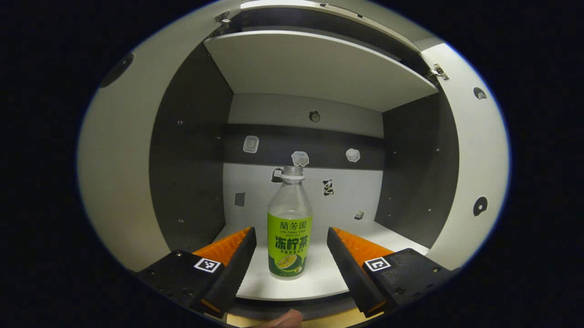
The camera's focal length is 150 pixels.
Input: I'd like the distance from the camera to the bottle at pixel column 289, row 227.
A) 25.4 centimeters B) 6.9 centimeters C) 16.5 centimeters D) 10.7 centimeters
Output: C) 16.5 centimeters
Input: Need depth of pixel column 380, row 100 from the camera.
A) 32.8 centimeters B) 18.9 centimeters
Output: A) 32.8 centimeters
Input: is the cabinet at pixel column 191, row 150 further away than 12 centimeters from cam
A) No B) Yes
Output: B) Yes
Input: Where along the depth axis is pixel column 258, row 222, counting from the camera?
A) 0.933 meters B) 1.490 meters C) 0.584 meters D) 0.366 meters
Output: D) 0.366 meters
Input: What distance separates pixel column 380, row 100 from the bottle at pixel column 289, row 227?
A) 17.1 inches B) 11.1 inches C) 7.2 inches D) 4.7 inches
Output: A) 17.1 inches
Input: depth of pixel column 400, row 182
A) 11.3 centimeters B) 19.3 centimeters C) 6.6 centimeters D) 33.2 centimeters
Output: D) 33.2 centimeters
